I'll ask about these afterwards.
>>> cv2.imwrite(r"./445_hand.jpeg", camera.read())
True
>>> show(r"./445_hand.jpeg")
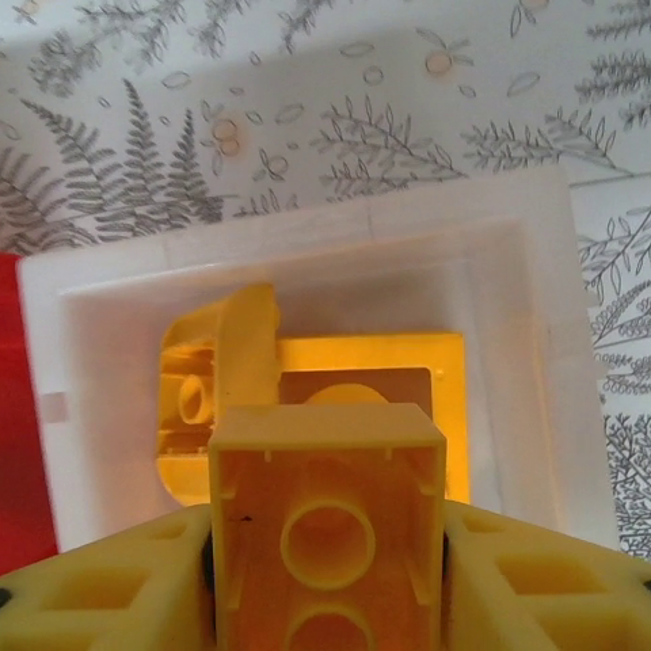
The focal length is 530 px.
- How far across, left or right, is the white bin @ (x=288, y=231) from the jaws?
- Left: 0.7 cm
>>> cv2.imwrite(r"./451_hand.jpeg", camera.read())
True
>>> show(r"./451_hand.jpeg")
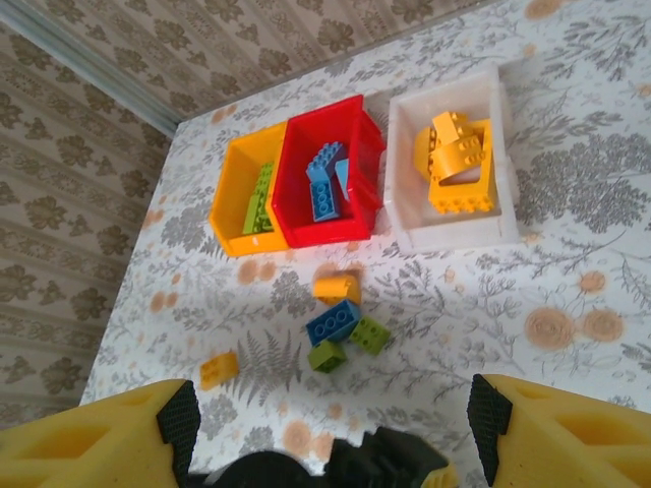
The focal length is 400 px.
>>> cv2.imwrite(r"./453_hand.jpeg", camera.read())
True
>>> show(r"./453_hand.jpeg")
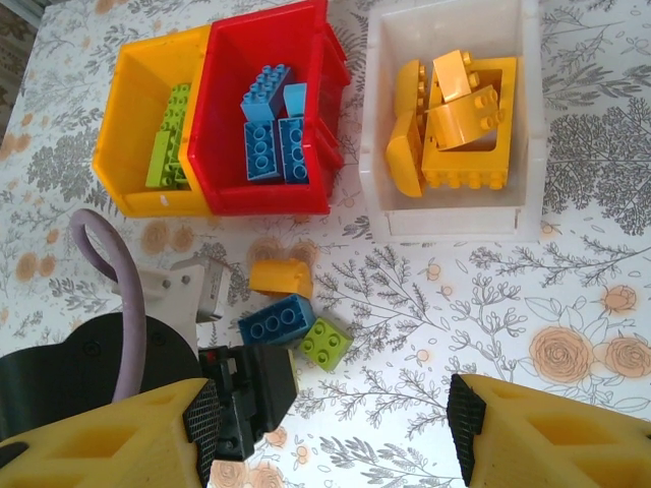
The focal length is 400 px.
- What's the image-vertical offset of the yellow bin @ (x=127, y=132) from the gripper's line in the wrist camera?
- Up: 0.1 cm
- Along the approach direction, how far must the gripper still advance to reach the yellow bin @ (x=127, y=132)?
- 36.5 cm
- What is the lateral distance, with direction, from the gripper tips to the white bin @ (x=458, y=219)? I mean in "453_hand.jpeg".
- Right: 9.5 cm
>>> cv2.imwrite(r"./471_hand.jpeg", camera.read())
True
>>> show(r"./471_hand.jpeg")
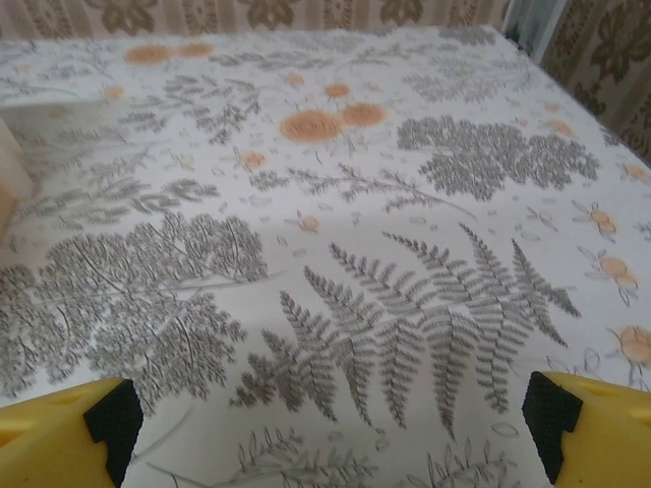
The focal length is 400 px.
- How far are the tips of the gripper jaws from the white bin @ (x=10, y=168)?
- 21.1 cm
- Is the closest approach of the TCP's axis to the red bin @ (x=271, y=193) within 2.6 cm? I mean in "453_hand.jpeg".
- No
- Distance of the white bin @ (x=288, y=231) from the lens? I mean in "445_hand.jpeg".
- 11.1 cm
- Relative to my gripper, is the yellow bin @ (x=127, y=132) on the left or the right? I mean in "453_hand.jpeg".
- Left
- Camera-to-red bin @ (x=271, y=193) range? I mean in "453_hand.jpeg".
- 35.0 cm
